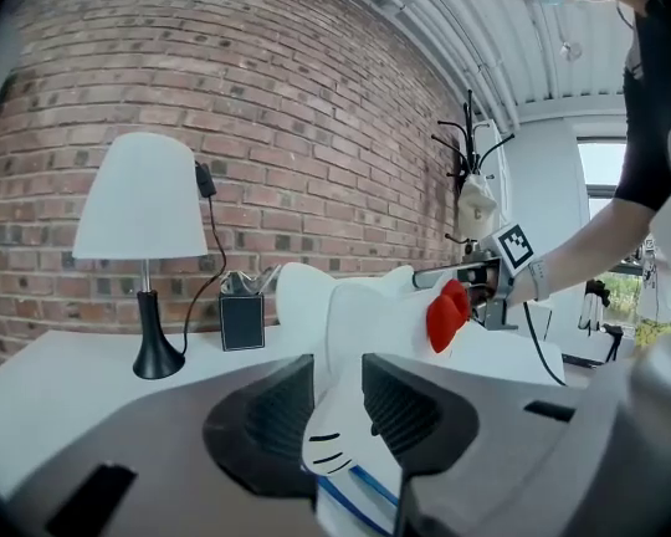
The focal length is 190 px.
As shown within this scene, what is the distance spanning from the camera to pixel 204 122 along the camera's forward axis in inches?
13.41

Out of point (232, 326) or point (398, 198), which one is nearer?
point (232, 326)

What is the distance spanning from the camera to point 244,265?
45.9 cm

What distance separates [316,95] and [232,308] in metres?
0.69

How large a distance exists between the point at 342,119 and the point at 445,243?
936 millimetres

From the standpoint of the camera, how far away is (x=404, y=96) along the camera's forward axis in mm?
741

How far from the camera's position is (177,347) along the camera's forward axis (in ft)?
1.04

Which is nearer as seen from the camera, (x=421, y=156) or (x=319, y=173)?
(x=319, y=173)

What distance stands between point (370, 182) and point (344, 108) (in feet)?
0.97

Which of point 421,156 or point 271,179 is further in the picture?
point 421,156

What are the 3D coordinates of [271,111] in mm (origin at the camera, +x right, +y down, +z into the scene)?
(-186, -450, 428)

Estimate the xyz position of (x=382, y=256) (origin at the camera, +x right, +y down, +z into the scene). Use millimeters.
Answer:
(191, -48, 751)

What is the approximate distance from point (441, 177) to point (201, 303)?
4.349ft

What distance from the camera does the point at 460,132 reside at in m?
1.01

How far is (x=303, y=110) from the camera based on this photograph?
18.90 inches

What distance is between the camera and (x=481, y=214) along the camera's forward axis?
0.64 metres

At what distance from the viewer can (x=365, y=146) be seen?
635mm

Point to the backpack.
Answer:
(363, 308)
